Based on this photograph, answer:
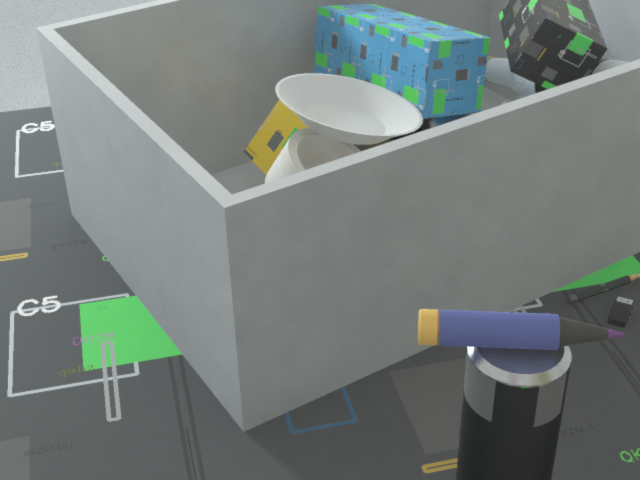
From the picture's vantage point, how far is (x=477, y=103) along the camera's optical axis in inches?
39.26

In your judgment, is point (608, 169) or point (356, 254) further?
point (608, 169)

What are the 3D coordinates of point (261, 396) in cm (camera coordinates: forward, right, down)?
(80.1, -4.8, 12.8)

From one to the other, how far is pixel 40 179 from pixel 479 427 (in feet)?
2.569

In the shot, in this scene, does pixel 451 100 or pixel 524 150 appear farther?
pixel 451 100

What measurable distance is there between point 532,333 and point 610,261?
53.5 cm

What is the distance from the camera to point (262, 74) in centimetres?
112.5

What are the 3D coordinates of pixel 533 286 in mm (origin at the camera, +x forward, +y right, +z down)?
(937, 205, 45)

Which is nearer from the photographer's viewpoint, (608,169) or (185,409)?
(185,409)

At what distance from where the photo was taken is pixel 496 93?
1.317 meters

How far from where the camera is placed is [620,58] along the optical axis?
43.71 inches

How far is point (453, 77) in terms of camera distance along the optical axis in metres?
0.968

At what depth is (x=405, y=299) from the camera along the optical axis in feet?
2.762

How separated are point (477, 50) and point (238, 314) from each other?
1.316 feet

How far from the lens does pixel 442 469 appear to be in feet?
2.532

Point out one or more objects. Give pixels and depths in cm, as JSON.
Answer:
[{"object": "box", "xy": [404, 56], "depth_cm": 97.5}]

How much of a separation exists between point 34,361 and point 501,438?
51.9cm

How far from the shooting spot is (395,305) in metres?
0.838
